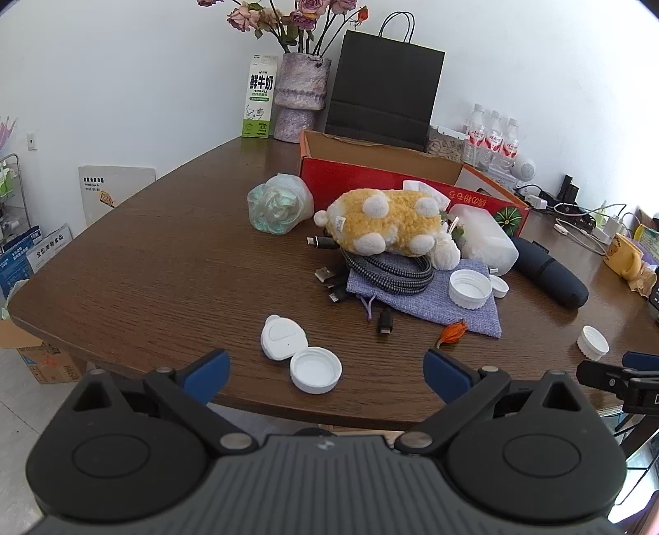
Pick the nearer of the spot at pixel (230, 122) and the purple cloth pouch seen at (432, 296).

The purple cloth pouch seen at (432, 296)

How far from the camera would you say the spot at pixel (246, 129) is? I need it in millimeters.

Approximately 734 millimeters

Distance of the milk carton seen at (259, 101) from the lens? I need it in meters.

Approximately 0.695 meters

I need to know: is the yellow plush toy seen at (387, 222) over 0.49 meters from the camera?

No

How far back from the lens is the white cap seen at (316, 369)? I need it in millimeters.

Approximately 178 millimeters

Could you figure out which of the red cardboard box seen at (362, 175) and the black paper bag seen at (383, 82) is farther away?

The black paper bag

